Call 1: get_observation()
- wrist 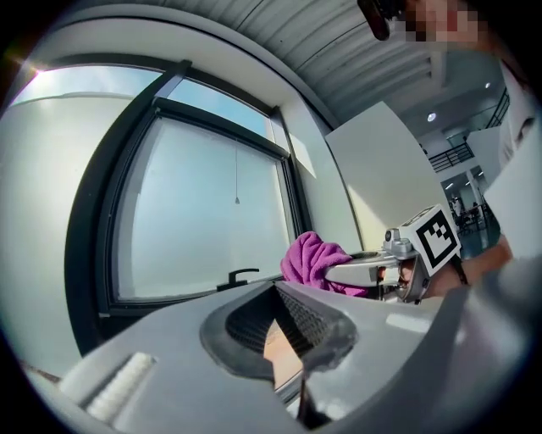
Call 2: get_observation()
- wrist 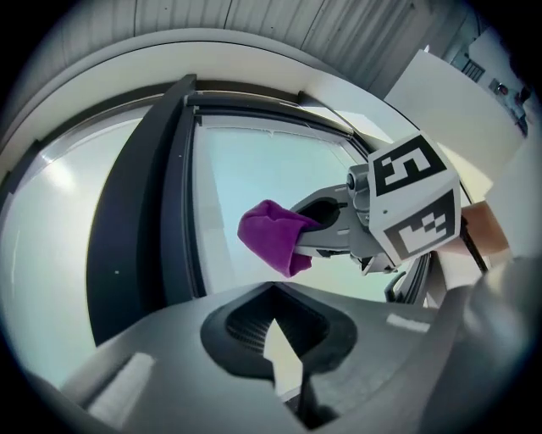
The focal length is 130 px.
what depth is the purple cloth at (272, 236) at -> 15.1 cm
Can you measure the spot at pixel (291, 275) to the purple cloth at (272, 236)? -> 5.4 cm
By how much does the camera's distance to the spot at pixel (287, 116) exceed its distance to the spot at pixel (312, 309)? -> 36.7 cm
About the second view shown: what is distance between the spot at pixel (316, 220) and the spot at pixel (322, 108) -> 107.4 cm
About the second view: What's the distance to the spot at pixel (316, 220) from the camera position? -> 17.6 cm
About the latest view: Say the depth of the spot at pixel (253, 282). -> 21.5 cm
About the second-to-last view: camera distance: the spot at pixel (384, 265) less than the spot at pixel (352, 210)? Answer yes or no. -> Yes
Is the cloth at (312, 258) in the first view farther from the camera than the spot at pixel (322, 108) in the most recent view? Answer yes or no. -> No
